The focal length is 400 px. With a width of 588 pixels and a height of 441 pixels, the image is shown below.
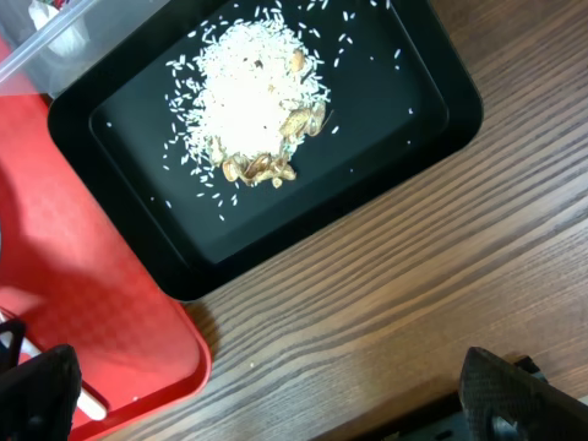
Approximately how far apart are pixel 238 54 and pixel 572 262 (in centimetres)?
30.6

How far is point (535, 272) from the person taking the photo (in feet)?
1.079

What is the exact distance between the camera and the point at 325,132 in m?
0.308

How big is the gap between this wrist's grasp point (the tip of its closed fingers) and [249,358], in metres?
0.295

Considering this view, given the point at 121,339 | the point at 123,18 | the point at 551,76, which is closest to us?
the point at 123,18

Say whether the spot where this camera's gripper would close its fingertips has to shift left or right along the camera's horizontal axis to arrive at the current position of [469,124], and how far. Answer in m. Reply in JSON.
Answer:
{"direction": "right", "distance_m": 0.126}

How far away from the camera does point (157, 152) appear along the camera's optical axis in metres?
0.322

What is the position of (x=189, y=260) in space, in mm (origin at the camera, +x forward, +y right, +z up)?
(347, -93, -35)

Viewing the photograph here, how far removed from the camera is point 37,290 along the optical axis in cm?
36.8

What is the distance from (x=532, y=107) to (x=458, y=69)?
0.243 ft

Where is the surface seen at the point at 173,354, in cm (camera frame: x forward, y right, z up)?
(37.6, -11.6, -12.9)

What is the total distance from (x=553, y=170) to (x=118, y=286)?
1.224 ft

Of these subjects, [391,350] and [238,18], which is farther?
[391,350]

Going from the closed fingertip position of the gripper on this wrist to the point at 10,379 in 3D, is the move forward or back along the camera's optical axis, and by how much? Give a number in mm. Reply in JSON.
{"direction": "back", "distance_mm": 25}

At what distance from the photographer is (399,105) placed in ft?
0.981

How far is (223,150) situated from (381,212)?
0.447 feet

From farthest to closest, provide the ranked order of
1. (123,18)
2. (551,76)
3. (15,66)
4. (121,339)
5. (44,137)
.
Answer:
(121,339) → (44,137) → (551,76) → (123,18) → (15,66)

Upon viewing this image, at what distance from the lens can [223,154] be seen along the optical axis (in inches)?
12.42

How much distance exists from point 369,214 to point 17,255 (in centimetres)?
32.6

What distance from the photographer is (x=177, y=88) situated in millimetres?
307

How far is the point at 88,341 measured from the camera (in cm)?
37.9

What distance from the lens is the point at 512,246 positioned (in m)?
0.325

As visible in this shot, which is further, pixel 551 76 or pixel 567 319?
pixel 567 319

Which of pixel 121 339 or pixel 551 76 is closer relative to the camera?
pixel 551 76

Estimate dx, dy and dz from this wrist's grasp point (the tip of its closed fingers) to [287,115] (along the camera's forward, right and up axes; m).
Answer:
(0.205, 0.001, 0.113)

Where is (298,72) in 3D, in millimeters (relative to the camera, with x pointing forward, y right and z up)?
(294, 3, 109)

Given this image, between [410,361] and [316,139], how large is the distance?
214 millimetres
